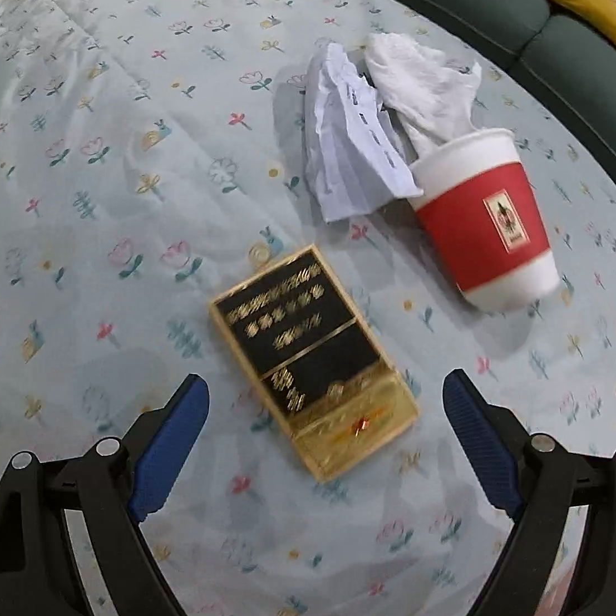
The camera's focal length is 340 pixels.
Q: Is the width of the small gold box above 11 centimetres?
(A) Yes (B) No
A: B
Q: How distant is the light floral cloth located at (94,161) from the small gold box located at (311,356)?
(A) 16 centimetres (B) 8 centimetres (C) 70 centimetres (D) 34 centimetres
A: A
